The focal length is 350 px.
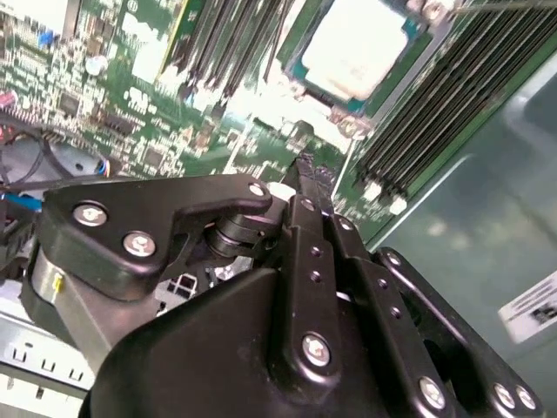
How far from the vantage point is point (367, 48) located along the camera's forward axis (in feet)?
0.577

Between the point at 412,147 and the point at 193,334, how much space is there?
0.188m

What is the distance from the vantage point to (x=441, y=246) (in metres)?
0.191

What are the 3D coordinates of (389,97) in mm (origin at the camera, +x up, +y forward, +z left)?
(62, 195, -64)

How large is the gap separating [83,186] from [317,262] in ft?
0.189

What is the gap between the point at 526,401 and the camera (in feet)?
0.265

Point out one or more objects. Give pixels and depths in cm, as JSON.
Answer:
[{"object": "cpu", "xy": [352, 47], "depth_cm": 17.6}]

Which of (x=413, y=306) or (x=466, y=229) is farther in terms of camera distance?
(x=466, y=229)

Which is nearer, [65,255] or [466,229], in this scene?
[65,255]

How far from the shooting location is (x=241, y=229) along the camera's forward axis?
0.367 ft

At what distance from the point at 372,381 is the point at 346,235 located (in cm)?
5.6

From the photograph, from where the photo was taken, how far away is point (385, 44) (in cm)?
17.5

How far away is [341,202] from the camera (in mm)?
240

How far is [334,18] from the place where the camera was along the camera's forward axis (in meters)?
0.170

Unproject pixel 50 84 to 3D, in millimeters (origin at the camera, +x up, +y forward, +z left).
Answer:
(74, 207, 137)

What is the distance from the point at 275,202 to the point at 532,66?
6.44 inches

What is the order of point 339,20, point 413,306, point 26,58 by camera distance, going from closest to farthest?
1. point 413,306
2. point 339,20
3. point 26,58

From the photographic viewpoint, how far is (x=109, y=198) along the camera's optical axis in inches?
3.04
